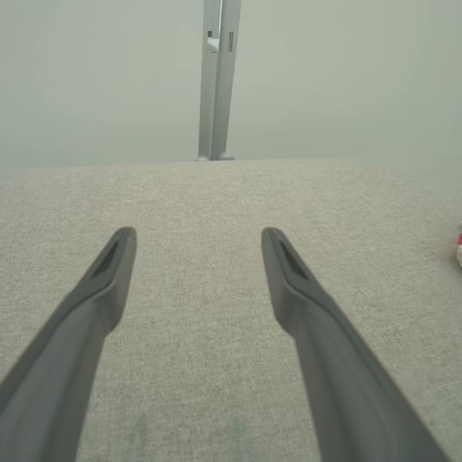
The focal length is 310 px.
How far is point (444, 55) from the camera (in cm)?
70.6
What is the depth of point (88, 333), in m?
0.071
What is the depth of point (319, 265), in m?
0.243
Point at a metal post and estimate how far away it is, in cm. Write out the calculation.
Pixel: (210, 77)
Edges: (201, 79), (233, 80)
Span in pixels = sqrt((233 - 201)^2 + (80 - 79)^2) = 32 px
Physical span: about 7.0 cm
Distance = focal length * physical span / span in pixels = 310 * 7.0 / 32 = 67.8 cm
